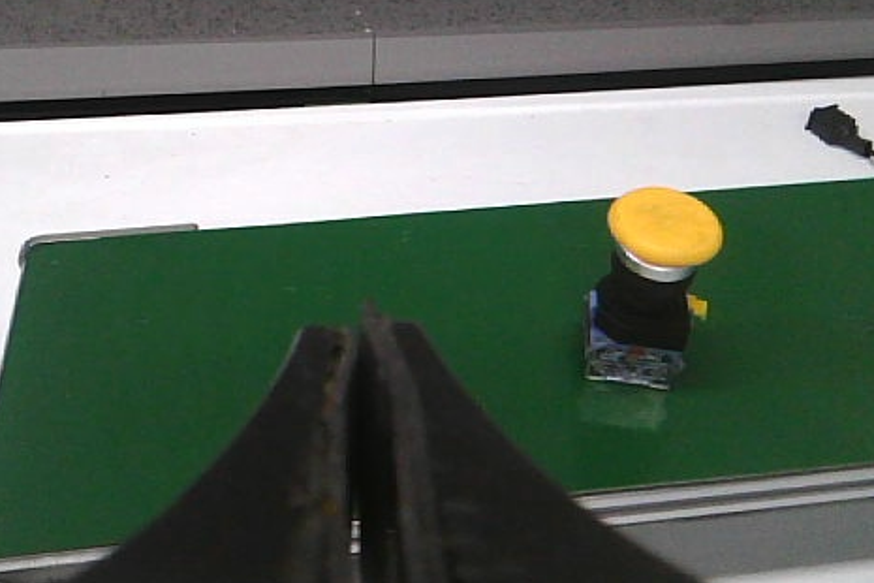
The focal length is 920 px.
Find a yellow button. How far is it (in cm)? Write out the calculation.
Position in the image: (666, 228)
Edges: (609, 226), (720, 226)
Size in the image = 720 - 609 = 111 px
Physical size: about 3.7 cm
Depth = focal length * physical size / size in the image = 920 * 3.7 / 111 = 30.7 cm
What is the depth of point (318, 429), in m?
0.089
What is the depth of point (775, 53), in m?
0.635
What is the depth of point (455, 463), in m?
0.082
